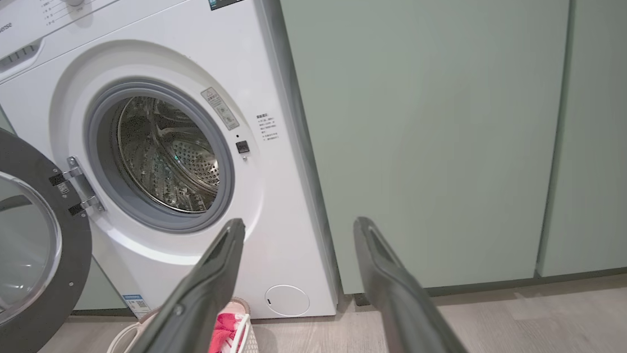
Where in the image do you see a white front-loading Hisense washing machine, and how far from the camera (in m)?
(174, 53), 0.496 meters

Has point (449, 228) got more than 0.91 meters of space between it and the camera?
no

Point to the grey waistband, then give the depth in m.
no grey waistband visible

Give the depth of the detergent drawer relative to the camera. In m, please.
0.538 meters

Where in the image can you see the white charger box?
white charger box not visible

